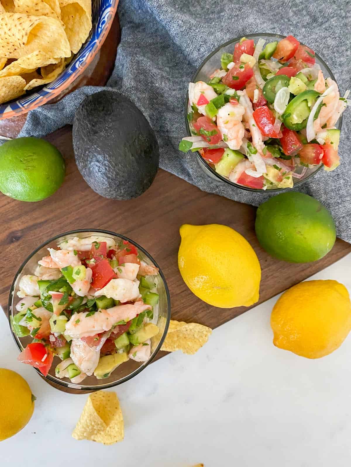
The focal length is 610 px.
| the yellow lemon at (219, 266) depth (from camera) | 48.0 centimetres |
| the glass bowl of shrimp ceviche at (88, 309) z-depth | 44.7 centimetres |
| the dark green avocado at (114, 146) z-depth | 45.0 centimetres |
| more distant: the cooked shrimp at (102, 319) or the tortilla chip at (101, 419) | The tortilla chip |
